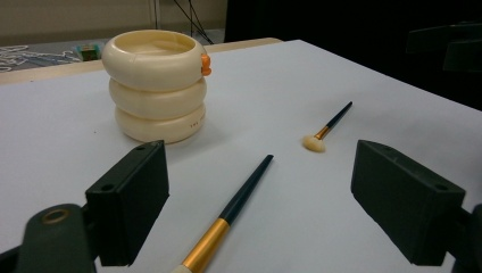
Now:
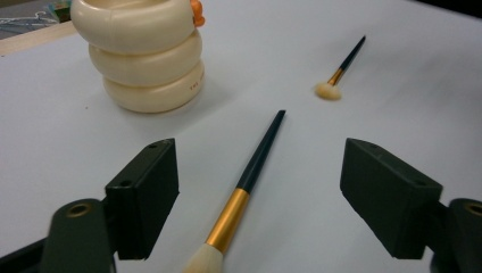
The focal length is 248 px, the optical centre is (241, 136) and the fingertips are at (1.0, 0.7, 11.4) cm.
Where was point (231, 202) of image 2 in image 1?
[212, 230]
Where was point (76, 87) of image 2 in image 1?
[89, 113]
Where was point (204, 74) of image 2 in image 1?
[204, 116]
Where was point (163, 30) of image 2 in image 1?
[175, 74]
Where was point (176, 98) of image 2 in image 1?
[177, 133]
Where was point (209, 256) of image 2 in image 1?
out of view
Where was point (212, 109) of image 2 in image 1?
[207, 147]
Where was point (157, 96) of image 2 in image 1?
[160, 129]
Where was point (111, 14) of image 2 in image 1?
[135, 57]
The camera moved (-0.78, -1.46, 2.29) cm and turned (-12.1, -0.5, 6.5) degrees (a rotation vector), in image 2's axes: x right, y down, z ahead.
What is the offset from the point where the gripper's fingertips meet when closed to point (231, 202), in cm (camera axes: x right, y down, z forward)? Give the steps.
Match in image 1: (212, 230)
Lens distortion: small
Without the rotation = (212, 230) rotated by (12.1, 0.5, -6.5) degrees = (223, 176)
Parallax in y = 176 - 202 = -26 px
Pixels from centre = 176 - 136 = 40 px
Depth = (focal length * move down - pixels from centre * move ahead) / parallax = (248 * (-1.46) - 40 * 2.29) / (-26) = (-362.08 - 91.6) / (-26) = -453.68 / (-26) = 17.4 cm
Right of the camera = (x - centre x) * depth / focal length = (231 - 241) * 17.4 / 248 = -0.7 cm
Down from the camera = (y - centre y) * depth / focal length = (202 - 136) * 17.4 / 248 = 4.6 cm
Offset = (right, down, depth) - fingertips = (-0.7, 4.6, 17.4) - (1.0, 0.7, 11.4) = (-1.7, 3.9, 6.0) cm
Between the fingers? no
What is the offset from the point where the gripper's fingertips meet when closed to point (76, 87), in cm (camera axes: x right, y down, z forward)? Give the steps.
Match in image 1: (89, 113)
Lens distortion: small, but the point shifts too little to triangulate reliably
Depth ~ 26.8 cm
Right of the camera ~ -18.0 cm
Down from the camera ~ -5.5 cm
Offset = (right, down, depth) - fingertips = (-18.0, -5.5, 26.8) - (1.0, 0.7, 11.4) = (-19.0, -6.2, 15.4) cm
Between the fingers? no
